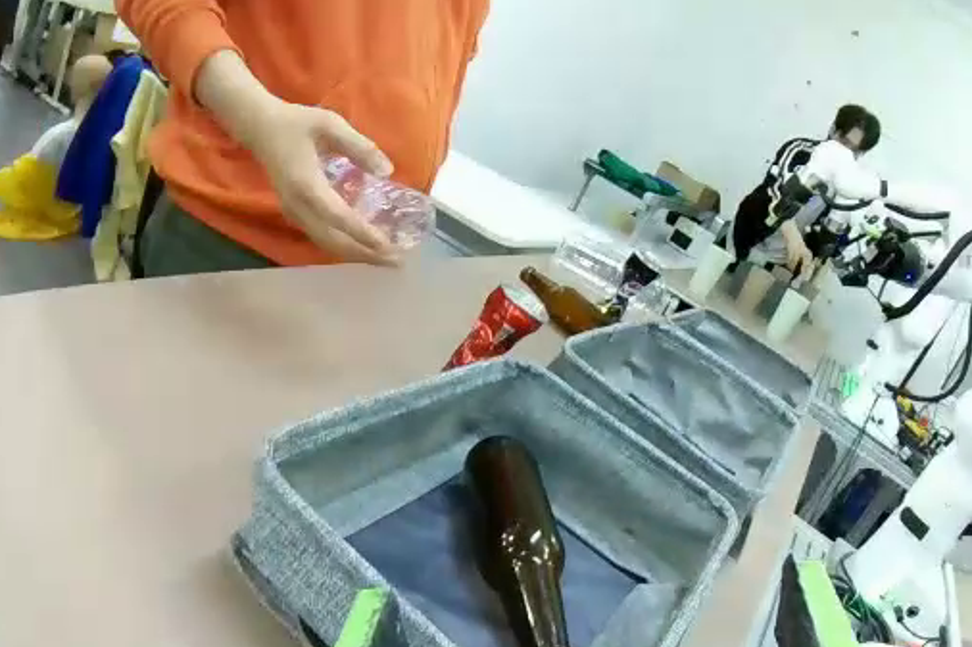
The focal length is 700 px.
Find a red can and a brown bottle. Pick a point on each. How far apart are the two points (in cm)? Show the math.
Red can: pixel (511, 313), depth ≈ 57.3 cm
Brown bottle: pixel (519, 559), depth ≈ 40.9 cm
Gap across the image ≈ 16.8 cm
Depth gap = 57.3 - 40.9 = 16.4 cm
Total distance = √(gap across the image² + depth gap²) = √(16.8² + 16.4²) = 23.5 cm
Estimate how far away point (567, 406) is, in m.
0.539
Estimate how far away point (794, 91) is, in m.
2.834
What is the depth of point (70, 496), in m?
0.358
